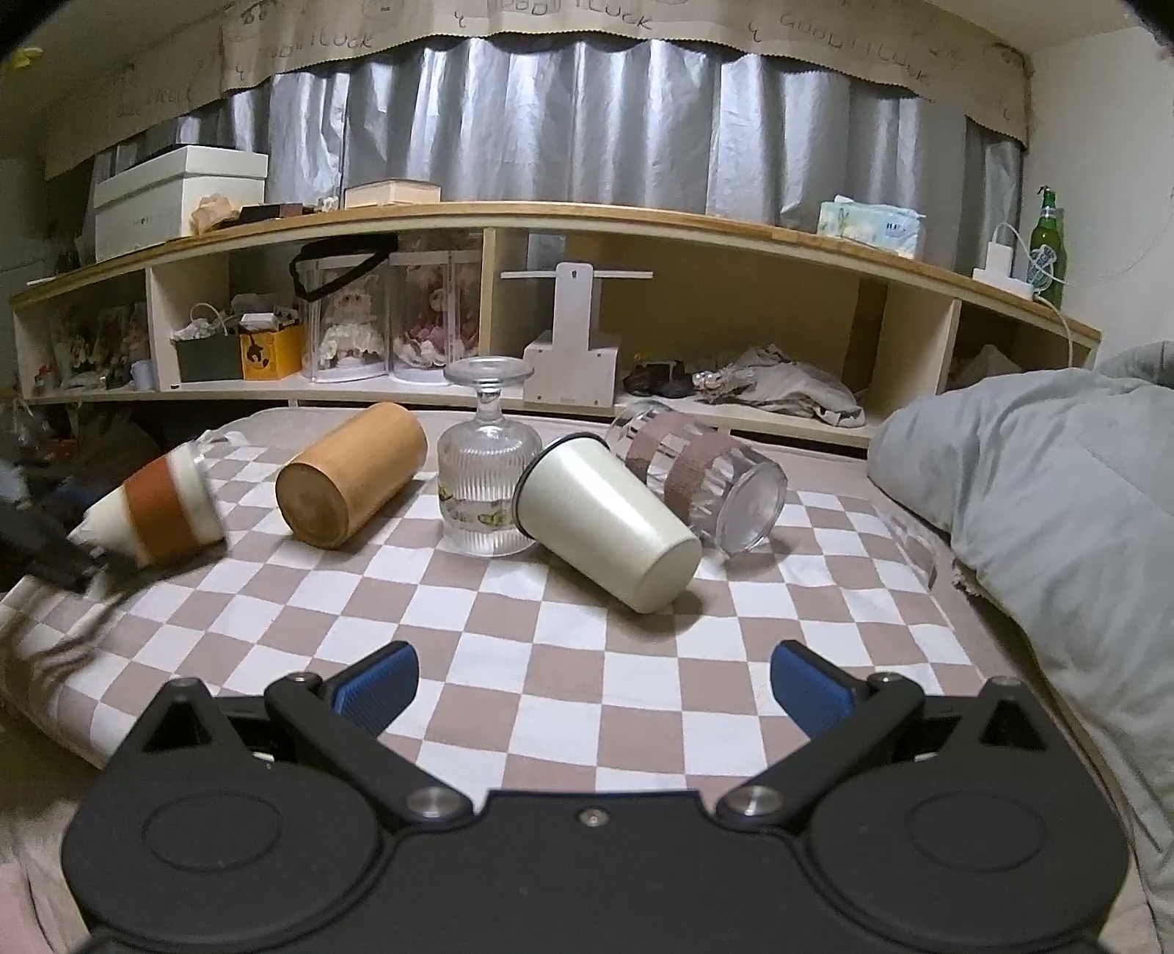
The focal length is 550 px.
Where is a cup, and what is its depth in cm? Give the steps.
Position in the image: (577, 501)
Edges: (535, 458), (672, 600)
Apparent span = √((672 − 535)² + (600 − 458)²) = 197 px
Physical span ≈ 12.0 cm
Distance from the camera = focal length × physical span ÷ apparent span = 550 × 12.0 ÷ 197 = 33.5 cm
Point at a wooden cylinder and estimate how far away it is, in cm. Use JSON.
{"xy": [332, 488], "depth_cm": 32.6}
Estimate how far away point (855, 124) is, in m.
0.797
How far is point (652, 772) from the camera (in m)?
0.221
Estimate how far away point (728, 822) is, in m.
0.053
